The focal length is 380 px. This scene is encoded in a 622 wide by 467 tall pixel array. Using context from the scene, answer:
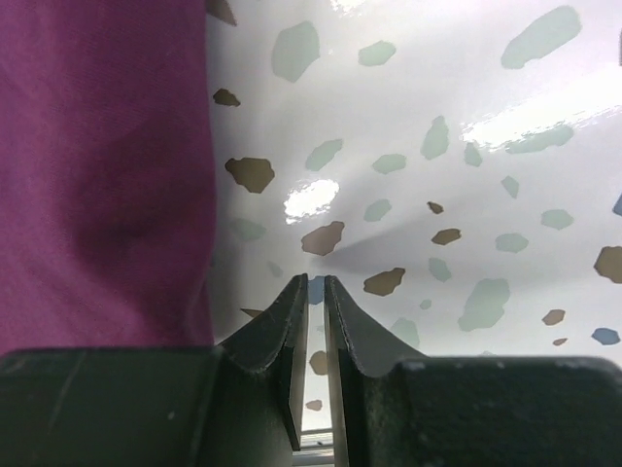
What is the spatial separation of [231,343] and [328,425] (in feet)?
0.483

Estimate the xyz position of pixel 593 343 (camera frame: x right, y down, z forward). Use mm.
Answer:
(107, 41, 147)

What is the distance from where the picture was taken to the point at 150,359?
3.4 cm

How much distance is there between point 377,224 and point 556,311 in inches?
3.01

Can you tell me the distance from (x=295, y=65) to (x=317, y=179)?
40mm

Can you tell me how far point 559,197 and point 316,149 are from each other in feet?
0.276

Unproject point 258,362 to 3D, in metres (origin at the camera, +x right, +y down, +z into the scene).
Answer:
(-0.011, 0.022, 0.070)

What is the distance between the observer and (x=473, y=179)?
0.130 metres

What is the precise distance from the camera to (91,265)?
0.422ft

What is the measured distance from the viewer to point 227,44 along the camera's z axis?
0.129 m

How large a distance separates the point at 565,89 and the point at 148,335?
0.154 meters

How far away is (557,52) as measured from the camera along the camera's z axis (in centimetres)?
10.9

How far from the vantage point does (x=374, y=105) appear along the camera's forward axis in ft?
0.417

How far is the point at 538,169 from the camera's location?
0.124 metres

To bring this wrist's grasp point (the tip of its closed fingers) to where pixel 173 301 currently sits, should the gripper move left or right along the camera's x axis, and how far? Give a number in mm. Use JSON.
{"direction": "left", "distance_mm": 49}

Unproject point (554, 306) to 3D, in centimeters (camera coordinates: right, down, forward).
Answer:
(9.0, 2.6, 14.4)

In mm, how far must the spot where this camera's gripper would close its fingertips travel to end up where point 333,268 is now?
14

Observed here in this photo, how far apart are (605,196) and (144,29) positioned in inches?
5.90

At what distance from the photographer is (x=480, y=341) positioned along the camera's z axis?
0.522 feet

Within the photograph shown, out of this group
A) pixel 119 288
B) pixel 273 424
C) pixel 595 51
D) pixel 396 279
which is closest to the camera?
pixel 273 424

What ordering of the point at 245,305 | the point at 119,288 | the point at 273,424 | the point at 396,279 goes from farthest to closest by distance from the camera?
the point at 245,305
the point at 396,279
the point at 119,288
the point at 273,424

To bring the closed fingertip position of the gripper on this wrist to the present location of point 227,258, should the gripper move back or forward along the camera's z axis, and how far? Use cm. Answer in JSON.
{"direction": "forward", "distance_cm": 2.1}

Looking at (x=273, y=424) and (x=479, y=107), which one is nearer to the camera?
(x=273, y=424)

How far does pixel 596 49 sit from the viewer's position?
106mm

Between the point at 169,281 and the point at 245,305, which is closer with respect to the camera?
the point at 169,281

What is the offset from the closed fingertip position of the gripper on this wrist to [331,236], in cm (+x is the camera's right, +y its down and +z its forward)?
(0.7, -1.9, 0.4)
